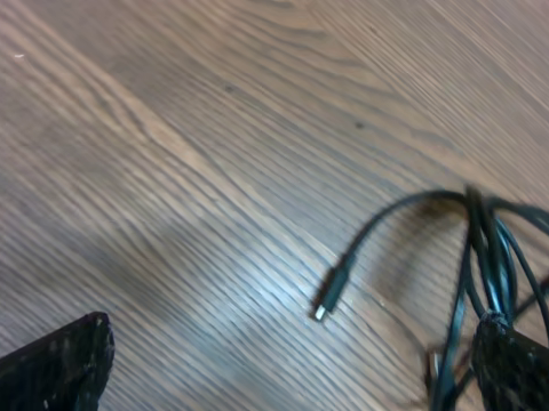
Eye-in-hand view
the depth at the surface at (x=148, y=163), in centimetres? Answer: The camera is 19.9 centimetres from the surface at (x=148, y=163).
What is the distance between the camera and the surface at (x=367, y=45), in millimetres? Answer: It's 255 millimetres away.
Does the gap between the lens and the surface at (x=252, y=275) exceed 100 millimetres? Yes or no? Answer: yes
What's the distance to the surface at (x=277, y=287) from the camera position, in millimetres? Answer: 198 millimetres or so.
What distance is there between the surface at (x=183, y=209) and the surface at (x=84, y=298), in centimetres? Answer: Around 6.1 centimetres, point to point.
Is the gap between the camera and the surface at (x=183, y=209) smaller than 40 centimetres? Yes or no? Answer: yes
